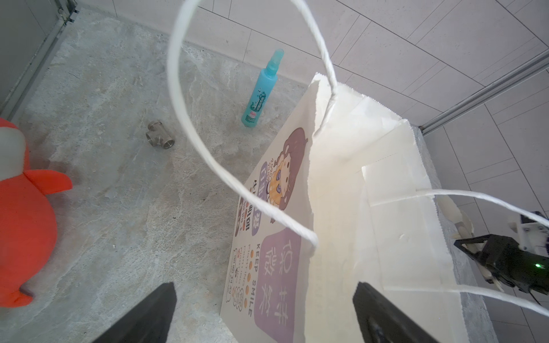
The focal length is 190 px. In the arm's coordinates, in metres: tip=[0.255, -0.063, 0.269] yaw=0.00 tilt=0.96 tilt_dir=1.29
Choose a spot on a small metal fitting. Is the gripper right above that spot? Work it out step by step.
Small metal fitting: at (157, 135)
Going straight down, the gripper lands at: (204, 283)
Gap right in the image ≈ -0.113 m
Gap up in the image ≈ 0.225 m
Image right, in the arm's axes = (cos(yaw), sin(yaw)) = (cos(0.00), sin(0.00)) = (1.000, 0.000)
Image up, in the arm's axes = (-sin(yaw), cos(yaw)) = (0.000, 1.000)
Move = gap right * image right + gap up * image up = -0.113 * (1.000, 0.000) + 0.225 * (0.000, 1.000) = (-0.113, 0.225) m
Goal = tip + move = (0.255, -0.063) + (-0.113, 0.225) = (0.142, 0.162) m
Length of the move = sqrt((-0.113)^2 + 0.225^2) = 0.252 m
Lined up (within 0.02 m)? 0.252 >= 0.02, so no
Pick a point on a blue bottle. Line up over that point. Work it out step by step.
Blue bottle: at (267, 77)
Going straight down, the gripper lands at: (204, 283)
Gap right in the image ≈ 0.056 m
Gap up in the image ≈ 0.314 m
Image right, in the arm's axes = (cos(yaw), sin(yaw)) = (cos(0.00), sin(0.00)) = (1.000, 0.000)
Image up, in the arm's axes = (-sin(yaw), cos(yaw)) = (0.000, 1.000)
Move = gap right * image right + gap up * image up = 0.056 * (1.000, 0.000) + 0.314 * (0.000, 1.000) = (0.056, 0.314) m
Goal = tip + move = (0.255, -0.063) + (0.056, 0.314) = (0.311, 0.251) m
Length of the move = sqrt(0.056^2 + 0.314^2) = 0.319 m
Lined up before moving (within 0.02 m)? 0.319 >= 0.02, so no
